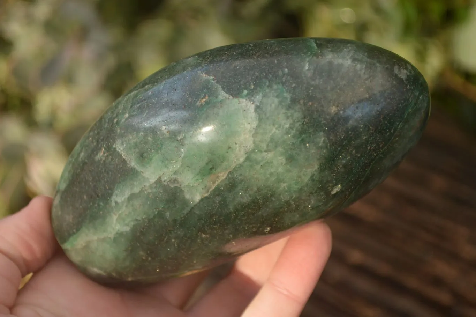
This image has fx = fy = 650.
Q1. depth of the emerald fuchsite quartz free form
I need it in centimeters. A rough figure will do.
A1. around 19 cm

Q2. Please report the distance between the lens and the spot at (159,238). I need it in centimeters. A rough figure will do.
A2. around 20 cm

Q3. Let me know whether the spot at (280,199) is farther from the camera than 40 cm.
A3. nope

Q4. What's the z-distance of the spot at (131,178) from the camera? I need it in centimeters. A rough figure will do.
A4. around 20 cm

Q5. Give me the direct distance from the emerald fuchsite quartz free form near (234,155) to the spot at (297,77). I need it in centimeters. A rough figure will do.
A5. around 3 cm

